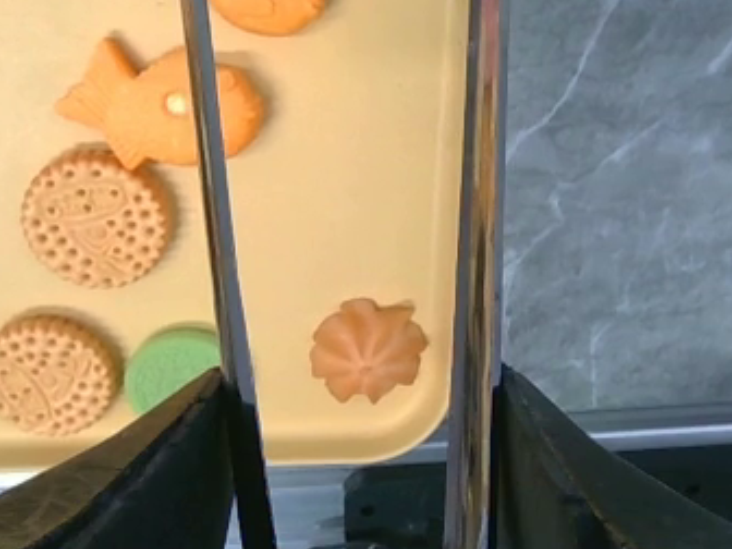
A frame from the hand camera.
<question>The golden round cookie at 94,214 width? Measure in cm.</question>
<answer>about 4.8 cm</answer>
